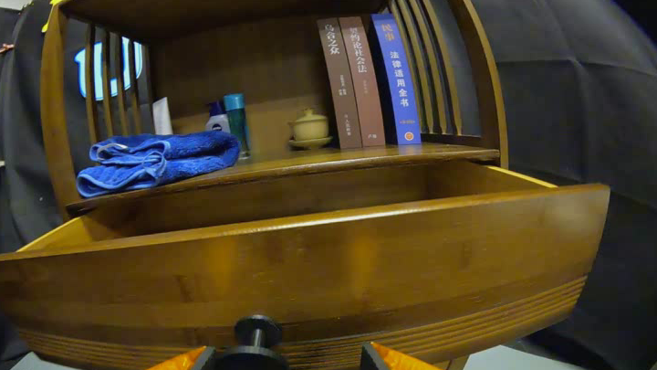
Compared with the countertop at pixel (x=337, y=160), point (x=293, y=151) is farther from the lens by 26cm.
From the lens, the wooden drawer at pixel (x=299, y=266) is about 14cm away.
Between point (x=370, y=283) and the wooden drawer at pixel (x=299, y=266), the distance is 4cm.
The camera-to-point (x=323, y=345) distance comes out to 15cm.
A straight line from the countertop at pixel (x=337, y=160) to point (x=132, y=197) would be 23cm long.
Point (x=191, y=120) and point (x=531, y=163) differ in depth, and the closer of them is point (x=191, y=120).
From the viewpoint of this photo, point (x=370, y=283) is 15cm away.
